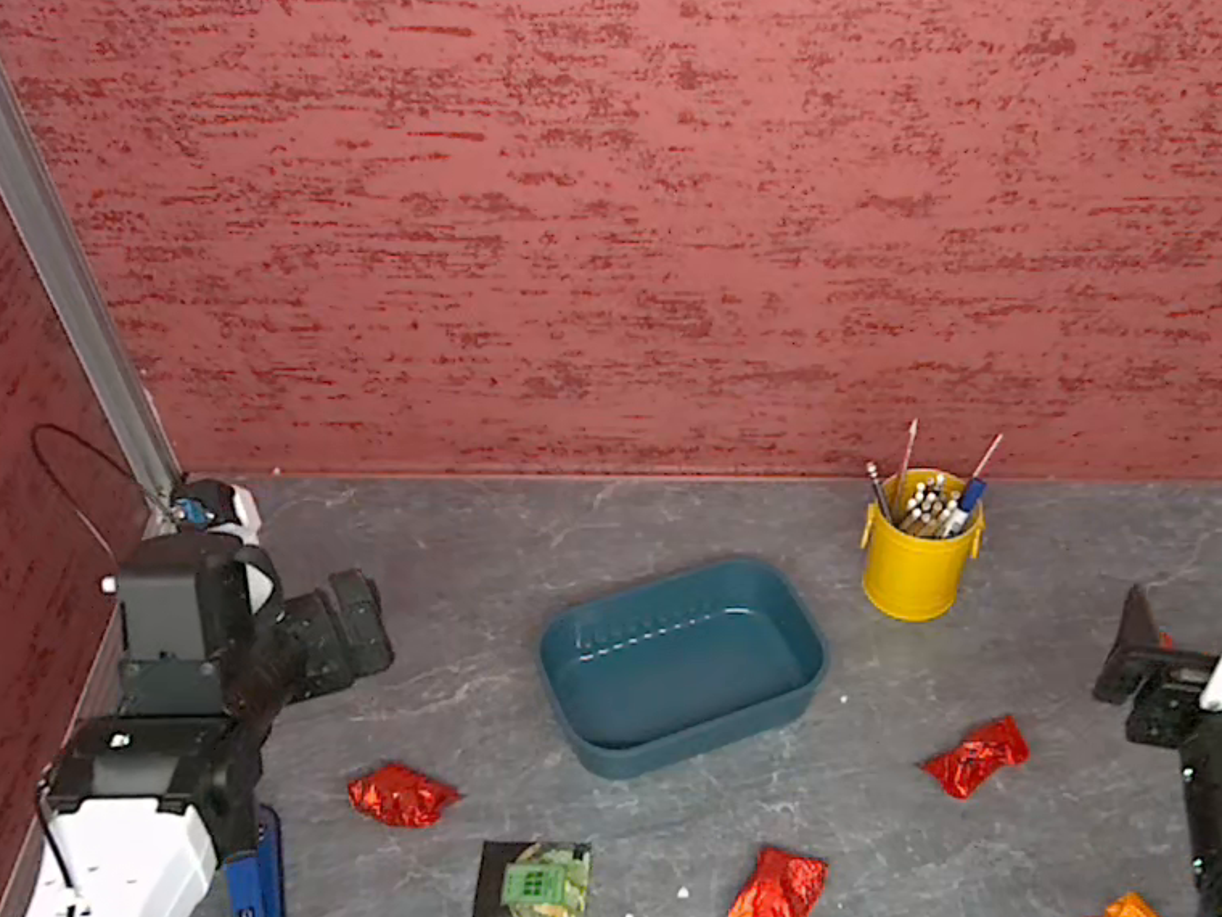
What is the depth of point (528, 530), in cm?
119.5
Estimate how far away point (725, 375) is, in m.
1.162
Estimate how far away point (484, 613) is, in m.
1.126
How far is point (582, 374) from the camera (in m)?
1.166
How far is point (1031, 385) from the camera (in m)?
1.186
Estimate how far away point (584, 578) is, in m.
1.162
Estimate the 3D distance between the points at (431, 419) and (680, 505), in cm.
27.4
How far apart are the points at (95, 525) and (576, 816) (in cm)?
57.5
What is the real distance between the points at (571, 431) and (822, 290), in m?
0.305
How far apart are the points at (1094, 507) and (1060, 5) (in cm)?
52.2
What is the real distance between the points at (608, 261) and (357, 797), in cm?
52.1
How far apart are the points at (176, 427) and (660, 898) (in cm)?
71.3
